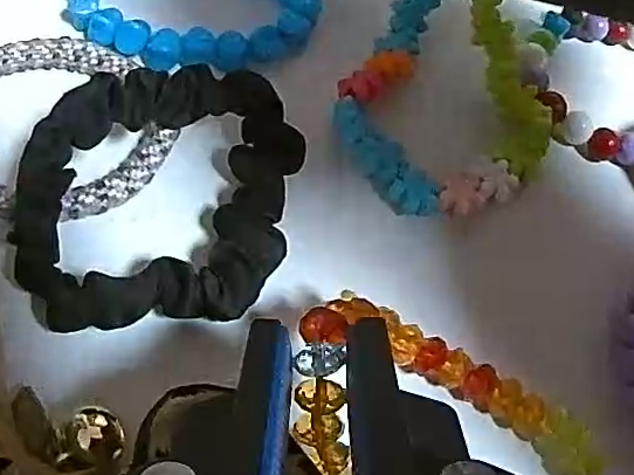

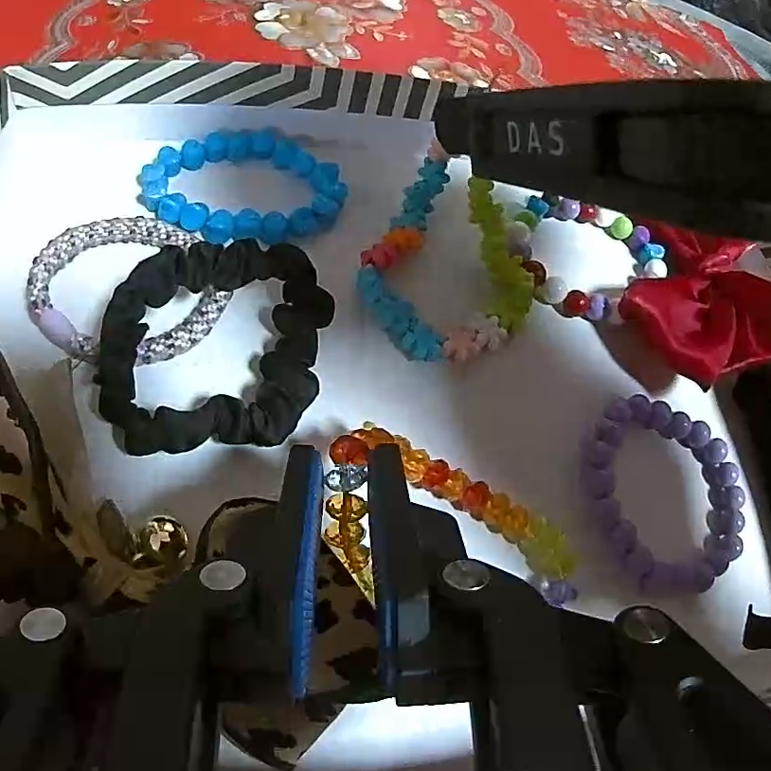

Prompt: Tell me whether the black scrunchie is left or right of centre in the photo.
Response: left

